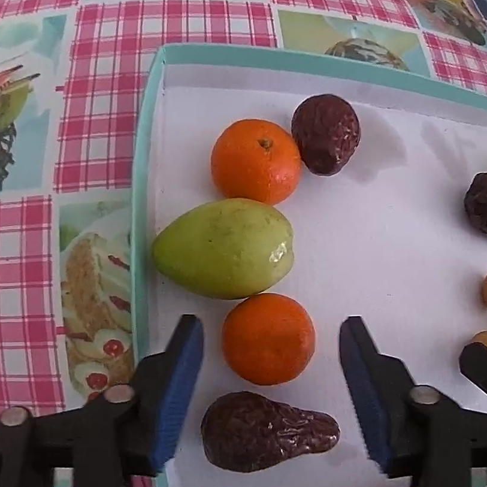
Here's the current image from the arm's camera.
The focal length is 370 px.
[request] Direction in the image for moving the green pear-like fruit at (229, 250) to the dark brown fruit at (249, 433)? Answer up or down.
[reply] down
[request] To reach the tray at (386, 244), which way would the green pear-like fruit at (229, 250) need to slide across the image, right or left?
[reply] right
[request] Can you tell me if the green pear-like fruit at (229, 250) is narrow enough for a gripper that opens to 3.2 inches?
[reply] Yes
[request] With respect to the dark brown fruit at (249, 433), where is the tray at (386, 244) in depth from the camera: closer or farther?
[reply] farther
